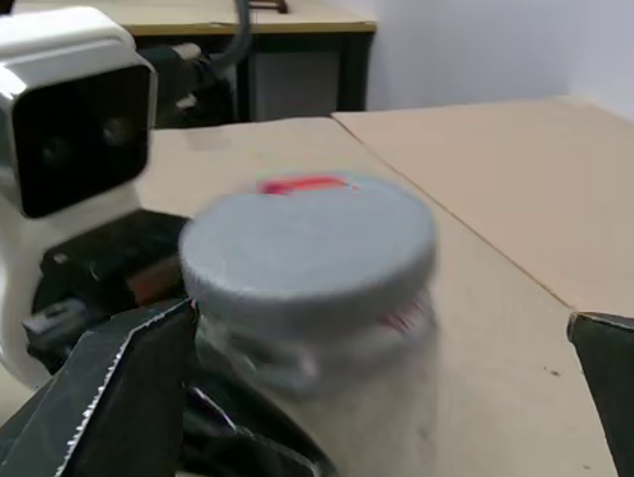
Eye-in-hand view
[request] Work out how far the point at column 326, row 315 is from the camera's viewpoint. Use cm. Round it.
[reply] 10
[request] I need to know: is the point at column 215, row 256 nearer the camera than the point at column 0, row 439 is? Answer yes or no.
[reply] No.
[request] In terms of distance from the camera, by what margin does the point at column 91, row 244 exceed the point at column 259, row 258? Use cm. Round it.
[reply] 7
